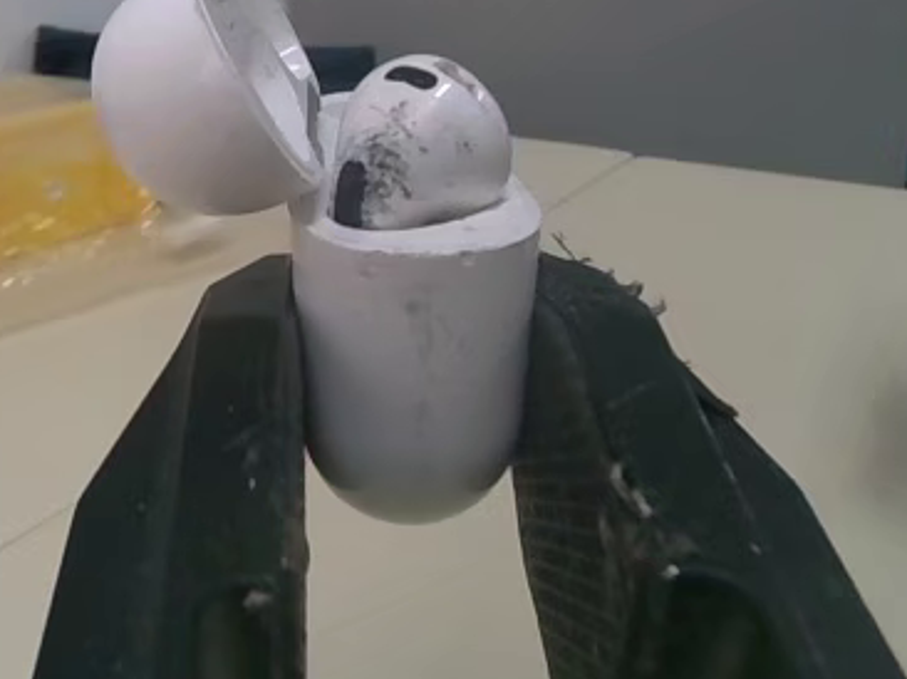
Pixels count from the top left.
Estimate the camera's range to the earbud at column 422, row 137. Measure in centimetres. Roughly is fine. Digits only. 7
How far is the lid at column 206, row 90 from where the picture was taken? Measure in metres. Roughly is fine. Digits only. 0.07
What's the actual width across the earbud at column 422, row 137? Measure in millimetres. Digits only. 14
